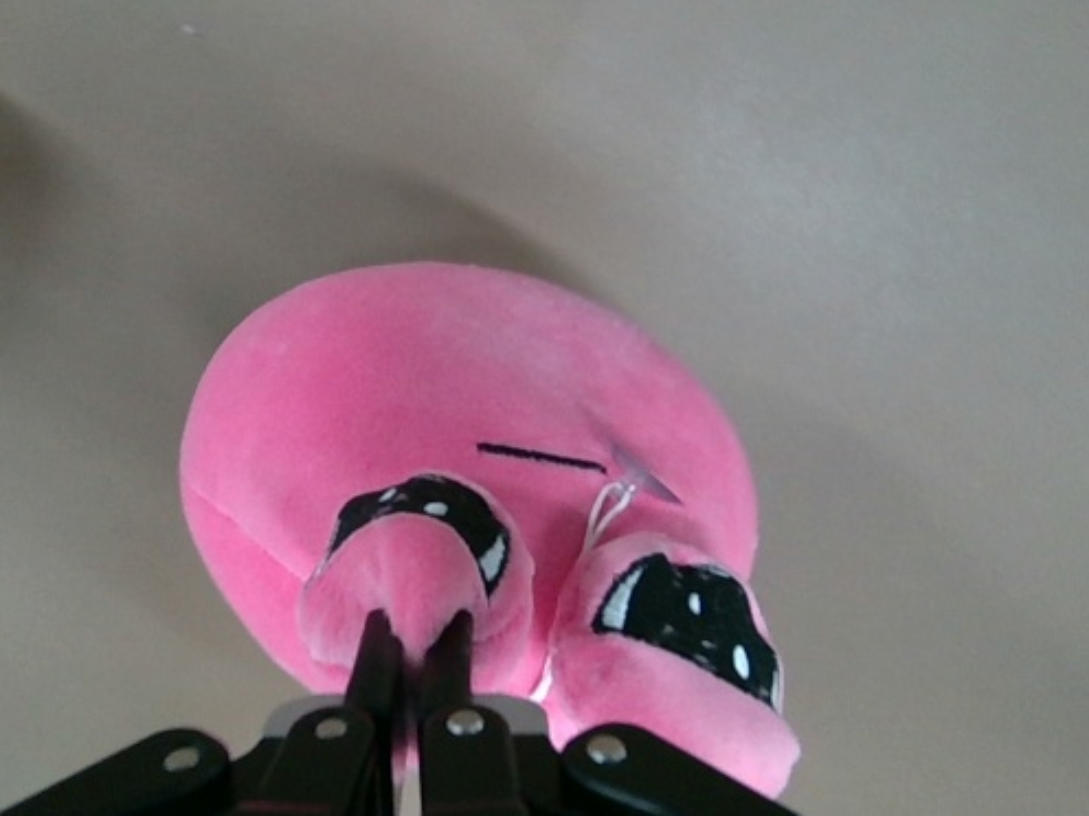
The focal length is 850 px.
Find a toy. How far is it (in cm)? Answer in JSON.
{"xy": [422, 442], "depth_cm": 21.1}
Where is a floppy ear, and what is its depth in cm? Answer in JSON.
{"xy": [657, 646], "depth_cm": 17.0}
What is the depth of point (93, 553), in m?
0.54
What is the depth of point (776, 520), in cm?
45.7
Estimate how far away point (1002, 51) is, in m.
0.39
